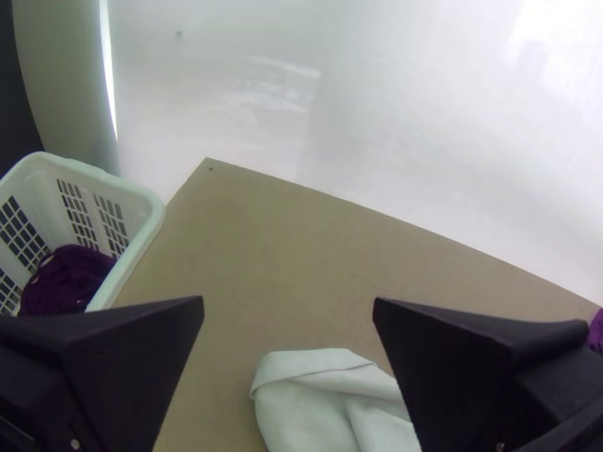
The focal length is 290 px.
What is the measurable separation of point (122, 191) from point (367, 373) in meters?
0.42

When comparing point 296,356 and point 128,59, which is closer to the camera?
point 296,356

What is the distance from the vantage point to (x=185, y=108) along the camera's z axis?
554 millimetres

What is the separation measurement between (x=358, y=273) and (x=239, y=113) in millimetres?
384

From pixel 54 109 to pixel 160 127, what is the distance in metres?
0.56

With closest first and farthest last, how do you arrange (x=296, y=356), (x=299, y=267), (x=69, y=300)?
1. (x=296, y=356)
2. (x=299, y=267)
3. (x=69, y=300)

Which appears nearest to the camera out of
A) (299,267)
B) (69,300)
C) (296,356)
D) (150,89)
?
(296,356)

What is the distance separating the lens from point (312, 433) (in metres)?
0.23

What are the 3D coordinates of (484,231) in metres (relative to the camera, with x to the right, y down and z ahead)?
(0.416, 0.010, 0.561)

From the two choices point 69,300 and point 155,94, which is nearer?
point 69,300

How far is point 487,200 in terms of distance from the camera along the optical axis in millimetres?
513

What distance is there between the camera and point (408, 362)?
81mm

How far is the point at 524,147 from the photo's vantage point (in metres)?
0.41

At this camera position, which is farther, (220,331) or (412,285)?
(412,285)

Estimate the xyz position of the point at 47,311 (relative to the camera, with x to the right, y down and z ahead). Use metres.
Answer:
(-0.536, 0.181, 0.414)

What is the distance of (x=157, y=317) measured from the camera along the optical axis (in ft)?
0.23

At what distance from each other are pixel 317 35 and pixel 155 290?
1.465ft

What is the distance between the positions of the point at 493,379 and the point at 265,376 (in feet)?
0.80

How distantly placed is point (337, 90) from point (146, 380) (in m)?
0.50

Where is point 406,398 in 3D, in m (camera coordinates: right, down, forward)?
(0.035, 0.056, 0.079)

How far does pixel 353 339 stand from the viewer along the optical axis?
31.6 centimetres

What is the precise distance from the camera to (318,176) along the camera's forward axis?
600 mm

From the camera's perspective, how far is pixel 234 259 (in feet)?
1.17
